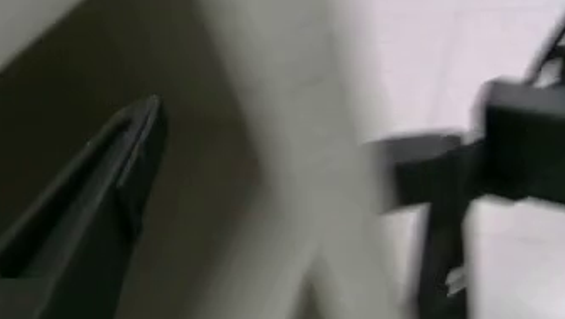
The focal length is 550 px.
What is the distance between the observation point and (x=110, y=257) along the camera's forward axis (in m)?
0.099

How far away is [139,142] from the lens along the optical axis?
11.2 centimetres

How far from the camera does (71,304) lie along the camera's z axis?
0.274 ft

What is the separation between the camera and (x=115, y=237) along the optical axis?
0.335 ft

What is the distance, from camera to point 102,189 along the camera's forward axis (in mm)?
98

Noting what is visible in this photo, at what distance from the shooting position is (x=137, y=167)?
0.357ft

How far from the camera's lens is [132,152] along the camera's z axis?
10.9 centimetres
